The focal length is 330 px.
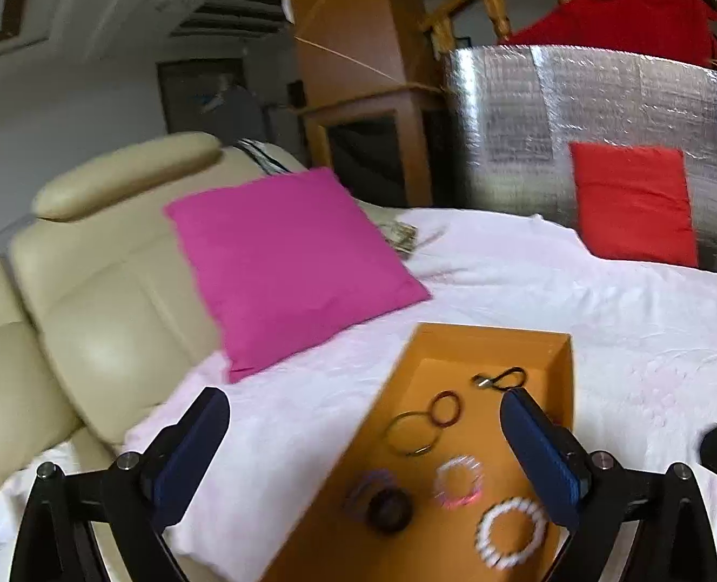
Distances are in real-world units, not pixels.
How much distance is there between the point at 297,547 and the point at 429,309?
0.459m

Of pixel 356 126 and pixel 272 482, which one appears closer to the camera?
pixel 272 482

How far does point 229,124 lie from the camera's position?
380.5cm

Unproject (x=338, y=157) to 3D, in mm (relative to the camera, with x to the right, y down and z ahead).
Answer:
(-69, -457, 1075)

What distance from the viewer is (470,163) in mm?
1047

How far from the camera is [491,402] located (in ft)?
1.148

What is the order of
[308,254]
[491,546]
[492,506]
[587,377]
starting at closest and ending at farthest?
[491,546], [492,506], [587,377], [308,254]

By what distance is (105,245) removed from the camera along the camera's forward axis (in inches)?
21.00

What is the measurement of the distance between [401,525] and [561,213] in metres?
1.070

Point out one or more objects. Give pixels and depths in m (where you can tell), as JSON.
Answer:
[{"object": "silver foil panel", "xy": [525, 121], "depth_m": 0.868}, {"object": "white bead bracelet", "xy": [482, 531]}, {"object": "magenta cushion", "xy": [287, 261], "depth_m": 0.536}, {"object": "white sheet", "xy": [633, 337], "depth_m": 0.372}, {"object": "dark red ring", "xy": [431, 407]}, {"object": "thin metal bangle", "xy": [390, 434]}]

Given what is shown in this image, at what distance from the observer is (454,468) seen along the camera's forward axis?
0.930 feet

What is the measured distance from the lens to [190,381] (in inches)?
19.16

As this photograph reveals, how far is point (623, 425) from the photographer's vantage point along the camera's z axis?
10.32 inches

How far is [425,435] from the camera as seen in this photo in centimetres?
33.1

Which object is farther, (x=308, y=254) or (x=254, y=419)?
(x=308, y=254)

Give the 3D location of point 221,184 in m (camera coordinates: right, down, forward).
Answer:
(-0.352, -0.276, 0.775)

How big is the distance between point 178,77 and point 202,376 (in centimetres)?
468.3

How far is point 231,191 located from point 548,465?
62.8cm
